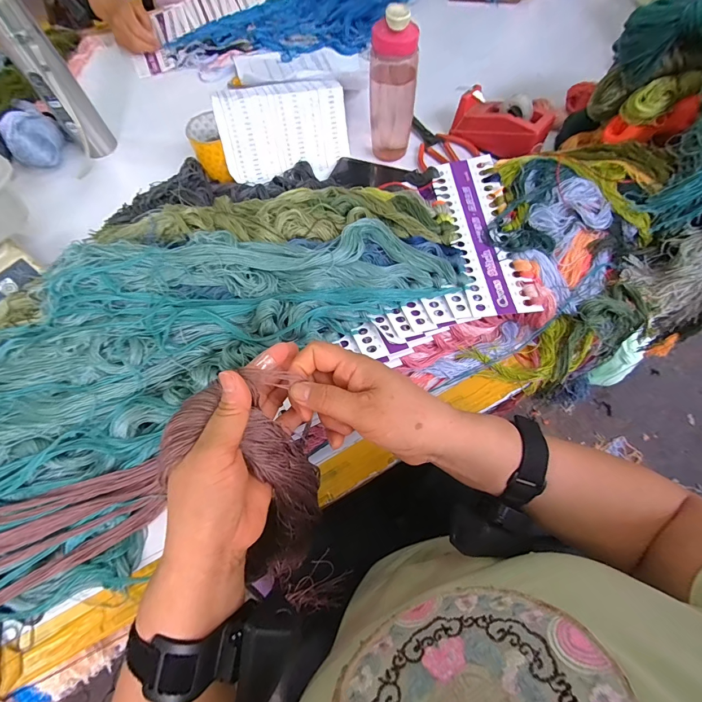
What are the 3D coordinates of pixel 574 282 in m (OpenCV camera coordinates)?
(0.280, -0.086, 0.446)

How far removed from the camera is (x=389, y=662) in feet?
0.706

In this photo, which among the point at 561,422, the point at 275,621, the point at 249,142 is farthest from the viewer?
the point at 561,422

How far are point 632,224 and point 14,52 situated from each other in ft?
2.944

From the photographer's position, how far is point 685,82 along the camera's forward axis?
450mm

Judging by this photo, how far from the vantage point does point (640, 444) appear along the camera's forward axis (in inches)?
40.91

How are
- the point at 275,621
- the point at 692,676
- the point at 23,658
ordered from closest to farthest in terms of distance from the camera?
1. the point at 692,676
2. the point at 275,621
3. the point at 23,658

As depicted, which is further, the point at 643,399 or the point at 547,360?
the point at 643,399

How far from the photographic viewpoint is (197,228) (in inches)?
18.32

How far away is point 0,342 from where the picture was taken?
406mm

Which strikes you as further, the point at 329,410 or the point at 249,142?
the point at 249,142

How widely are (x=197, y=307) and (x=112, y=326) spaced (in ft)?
0.286

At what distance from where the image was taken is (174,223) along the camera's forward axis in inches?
18.25

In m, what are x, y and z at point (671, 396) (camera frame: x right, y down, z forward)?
(0.968, 0.139, 1.076)

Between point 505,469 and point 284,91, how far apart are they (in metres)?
0.631

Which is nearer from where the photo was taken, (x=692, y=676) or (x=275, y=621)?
(x=692, y=676)

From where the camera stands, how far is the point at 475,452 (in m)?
0.264

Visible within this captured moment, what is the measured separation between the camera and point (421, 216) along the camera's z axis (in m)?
0.456

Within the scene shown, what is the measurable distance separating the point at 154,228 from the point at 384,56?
15.37 inches

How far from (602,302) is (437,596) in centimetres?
38.8

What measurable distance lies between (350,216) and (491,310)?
0.211 meters

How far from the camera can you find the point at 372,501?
1.908ft

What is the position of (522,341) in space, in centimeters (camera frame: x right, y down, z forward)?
(22.4, -1.2, 46.4)
